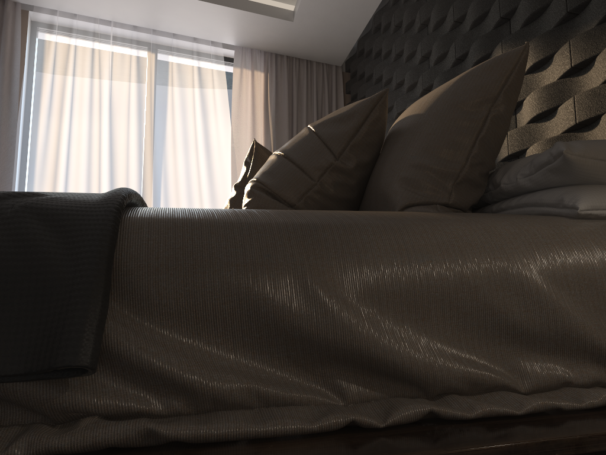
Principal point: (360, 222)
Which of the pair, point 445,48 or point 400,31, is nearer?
point 445,48

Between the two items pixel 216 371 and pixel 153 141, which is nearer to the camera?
pixel 216 371

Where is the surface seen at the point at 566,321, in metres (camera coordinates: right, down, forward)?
(0.33, 0.16, 0.84)

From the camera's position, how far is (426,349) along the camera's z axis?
30.7 inches

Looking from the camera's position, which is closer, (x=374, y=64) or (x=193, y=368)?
(x=193, y=368)

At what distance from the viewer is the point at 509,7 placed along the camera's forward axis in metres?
2.15

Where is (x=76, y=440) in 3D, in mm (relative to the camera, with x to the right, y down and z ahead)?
(-322, 247, 591)

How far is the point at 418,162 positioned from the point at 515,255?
519 mm

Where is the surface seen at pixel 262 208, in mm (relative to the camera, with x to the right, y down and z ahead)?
(-269, -39, 1431)

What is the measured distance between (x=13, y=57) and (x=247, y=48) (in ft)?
5.47

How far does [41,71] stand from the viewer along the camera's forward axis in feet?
12.0

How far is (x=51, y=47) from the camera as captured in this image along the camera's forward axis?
3.72 meters

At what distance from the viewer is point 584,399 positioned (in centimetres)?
78

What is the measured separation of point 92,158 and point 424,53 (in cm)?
243

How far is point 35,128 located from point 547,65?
3.37 metres

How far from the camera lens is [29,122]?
11.7 ft

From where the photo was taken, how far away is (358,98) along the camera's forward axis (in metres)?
4.16

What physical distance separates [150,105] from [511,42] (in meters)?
2.84

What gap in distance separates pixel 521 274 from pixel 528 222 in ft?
0.50

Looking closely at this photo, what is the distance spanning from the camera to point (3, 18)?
3592 mm

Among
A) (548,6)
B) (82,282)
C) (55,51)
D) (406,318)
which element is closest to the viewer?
(82,282)

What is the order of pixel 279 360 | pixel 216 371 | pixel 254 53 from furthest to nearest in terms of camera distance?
pixel 254 53, pixel 279 360, pixel 216 371

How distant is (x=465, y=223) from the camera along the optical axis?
3.02ft
